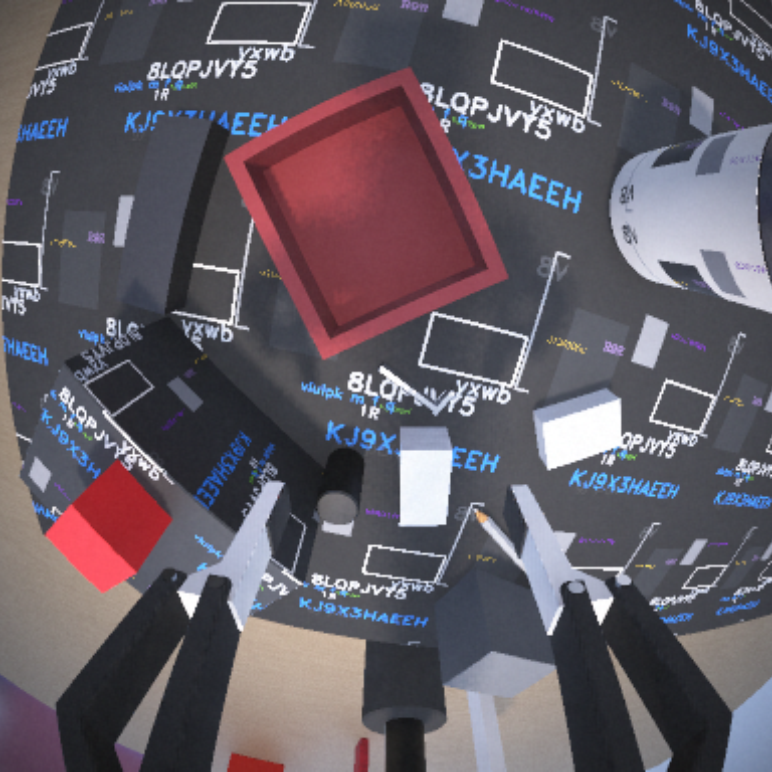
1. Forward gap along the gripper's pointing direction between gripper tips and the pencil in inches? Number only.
2.7
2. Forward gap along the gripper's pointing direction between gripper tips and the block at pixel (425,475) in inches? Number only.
1.9
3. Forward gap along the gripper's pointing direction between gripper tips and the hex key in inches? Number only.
2.8
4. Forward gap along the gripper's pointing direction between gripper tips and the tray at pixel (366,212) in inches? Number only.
2.8
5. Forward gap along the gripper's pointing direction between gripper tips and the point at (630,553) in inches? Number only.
3.1
